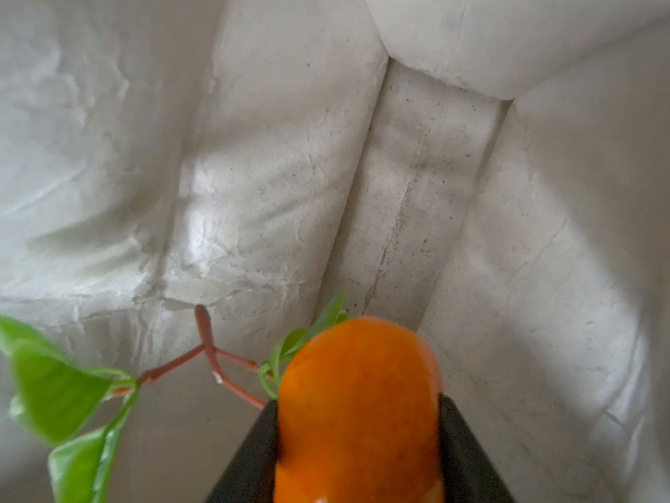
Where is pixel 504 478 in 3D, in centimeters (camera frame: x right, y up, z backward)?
(8.1, -10.0, -16.5)

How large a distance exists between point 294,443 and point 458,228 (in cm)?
17.0

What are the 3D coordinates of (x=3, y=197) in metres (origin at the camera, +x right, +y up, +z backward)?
(-0.065, 0.010, -0.072)

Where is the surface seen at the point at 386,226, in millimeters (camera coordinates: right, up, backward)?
(35, 16, -228)

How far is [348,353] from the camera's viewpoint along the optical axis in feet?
0.265

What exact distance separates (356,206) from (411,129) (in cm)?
5.9

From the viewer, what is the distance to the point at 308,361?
8.4cm

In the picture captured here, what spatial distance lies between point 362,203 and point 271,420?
16.3 centimetres

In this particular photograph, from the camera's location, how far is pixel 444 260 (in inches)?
8.67

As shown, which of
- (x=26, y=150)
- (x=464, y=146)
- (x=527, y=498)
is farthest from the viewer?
(x=464, y=146)

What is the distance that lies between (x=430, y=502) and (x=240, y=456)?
0.133 feet

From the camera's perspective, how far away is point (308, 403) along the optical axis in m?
0.078

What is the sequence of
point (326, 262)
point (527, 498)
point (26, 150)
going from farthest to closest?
point (326, 262)
point (527, 498)
point (26, 150)

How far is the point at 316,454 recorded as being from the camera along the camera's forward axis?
0.073m

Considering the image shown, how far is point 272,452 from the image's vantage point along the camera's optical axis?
8.2 cm

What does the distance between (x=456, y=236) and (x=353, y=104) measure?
0.100 m

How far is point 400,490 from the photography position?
0.233ft

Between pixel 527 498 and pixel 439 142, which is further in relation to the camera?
pixel 439 142

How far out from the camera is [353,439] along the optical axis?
0.072 m

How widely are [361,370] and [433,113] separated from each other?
0.174 meters

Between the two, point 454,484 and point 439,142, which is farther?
point 439,142

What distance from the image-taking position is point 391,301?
0.239 meters

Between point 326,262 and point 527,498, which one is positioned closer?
point 527,498
